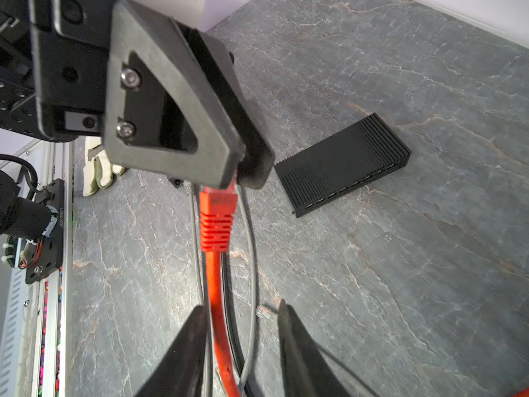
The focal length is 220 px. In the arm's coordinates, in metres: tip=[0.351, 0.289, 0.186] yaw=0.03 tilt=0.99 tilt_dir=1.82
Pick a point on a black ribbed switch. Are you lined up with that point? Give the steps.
Black ribbed switch: at (343, 164)
Spot straight below the gripper: (290, 317)
Offset right in the image ≈ 0.081 m
Offset up in the image ≈ 0.149 m
Image right, in the arm's axes = (cos(yaw), sin(yaw)) = (cos(0.03), sin(0.03)) = (1.000, 0.030)
Image up, in the arm's axes = (-sin(yaw), cos(yaw)) = (-0.030, 1.000)
Move = offset right × image right + offset up × image up = 0.081 × (1.000, 0.030) + 0.149 × (-0.030, 1.000) = (0.077, 0.151) m
New position = tip + move = (0.351, 0.289) + (0.077, 0.151) = (0.428, 0.440) m
Length of the move = √(0.077² + 0.151²) = 0.169 m
Lined up (within 0.02 m)? 0.169 ≥ 0.02, so no
